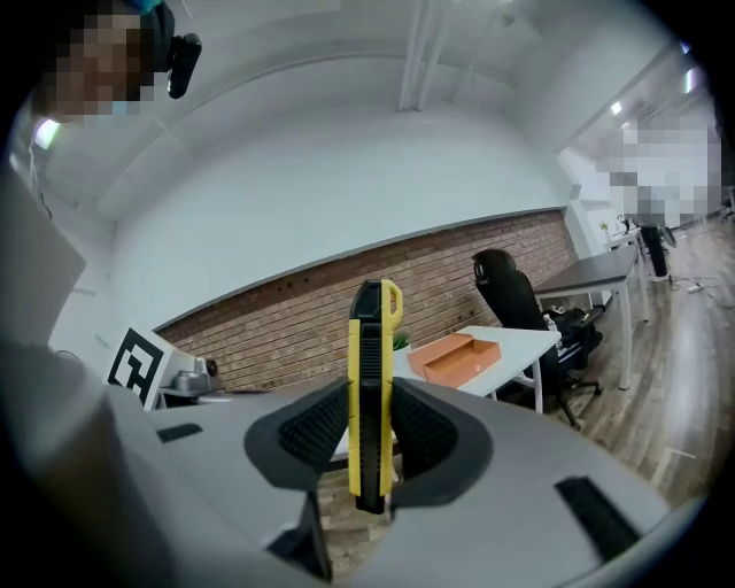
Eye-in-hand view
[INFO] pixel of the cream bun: Cream bun not found.
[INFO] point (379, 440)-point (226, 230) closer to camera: Point (379, 440).
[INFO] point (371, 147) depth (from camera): 114.5 cm.
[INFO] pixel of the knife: (369, 379)
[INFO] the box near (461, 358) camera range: 60.7 cm.
